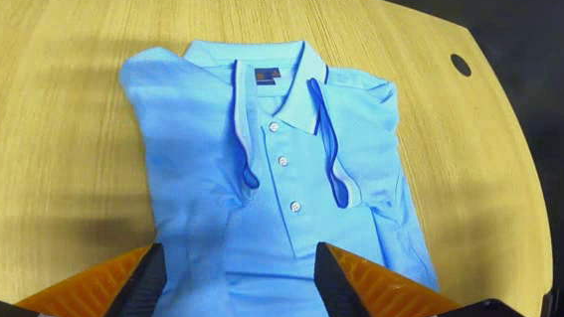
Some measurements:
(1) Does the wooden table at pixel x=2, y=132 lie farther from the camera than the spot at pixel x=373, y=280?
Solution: yes
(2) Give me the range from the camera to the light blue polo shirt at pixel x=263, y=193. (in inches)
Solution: It's about 11.5 inches away.
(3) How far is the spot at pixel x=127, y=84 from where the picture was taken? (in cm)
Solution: I'd estimate 25.2 centimeters.
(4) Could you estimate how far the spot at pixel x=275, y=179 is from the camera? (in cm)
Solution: Its depth is about 29.9 centimeters.
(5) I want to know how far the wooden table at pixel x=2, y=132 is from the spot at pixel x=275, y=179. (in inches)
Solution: Around 10.7 inches.
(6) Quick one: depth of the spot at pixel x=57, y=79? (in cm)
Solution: I'd say 25.2 centimeters.
